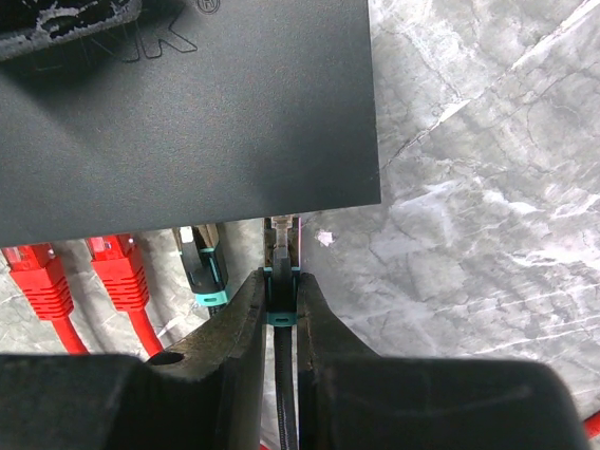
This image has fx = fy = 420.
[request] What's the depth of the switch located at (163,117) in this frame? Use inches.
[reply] 4.1 inches
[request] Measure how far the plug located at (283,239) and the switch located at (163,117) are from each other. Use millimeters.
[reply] 50 millimeters
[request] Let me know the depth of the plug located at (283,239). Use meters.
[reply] 0.130 meters
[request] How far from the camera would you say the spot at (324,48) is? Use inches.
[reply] 3.7 inches
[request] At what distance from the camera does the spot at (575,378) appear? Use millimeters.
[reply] 165 millimeters
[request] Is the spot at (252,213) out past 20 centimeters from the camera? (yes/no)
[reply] no
